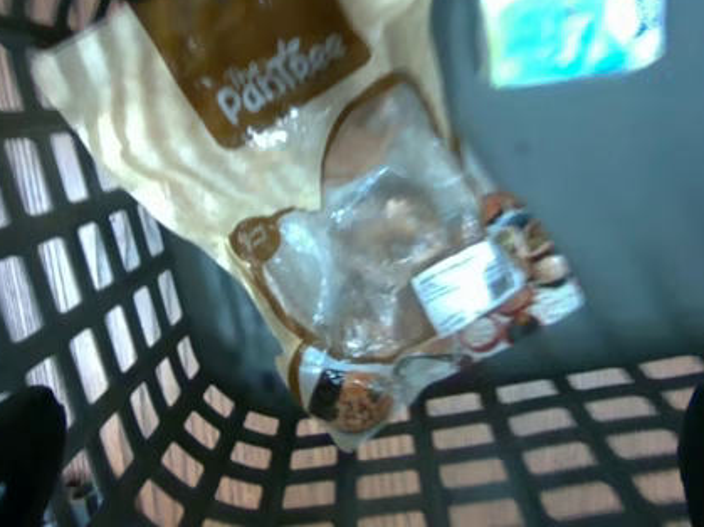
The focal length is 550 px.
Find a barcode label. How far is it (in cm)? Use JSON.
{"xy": [462, 289], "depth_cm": 25.6}
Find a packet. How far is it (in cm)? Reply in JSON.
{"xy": [246, 93], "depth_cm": 21.0}
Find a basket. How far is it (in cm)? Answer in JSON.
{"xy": [698, 172], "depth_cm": 27.0}
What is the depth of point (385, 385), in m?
0.267
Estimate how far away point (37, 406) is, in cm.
8.6
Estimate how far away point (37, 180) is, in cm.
18.7
